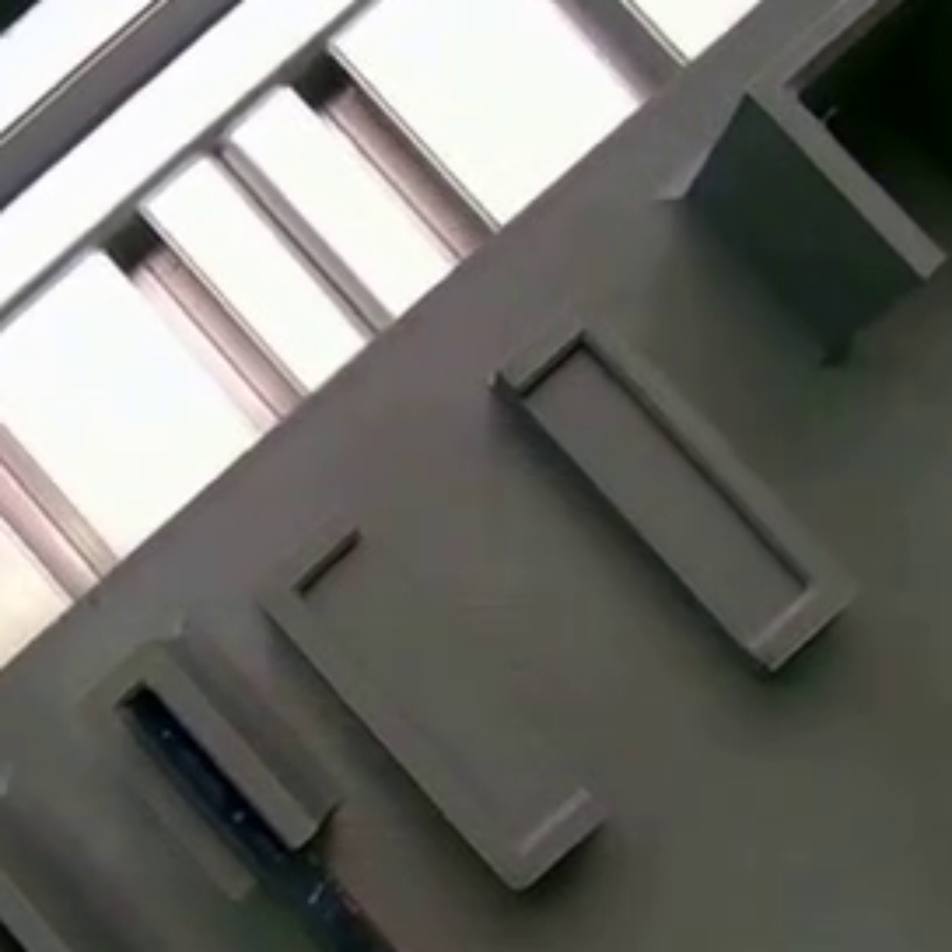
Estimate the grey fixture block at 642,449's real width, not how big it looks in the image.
2 cm.
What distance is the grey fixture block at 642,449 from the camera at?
20 cm.
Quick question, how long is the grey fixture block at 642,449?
6 cm.
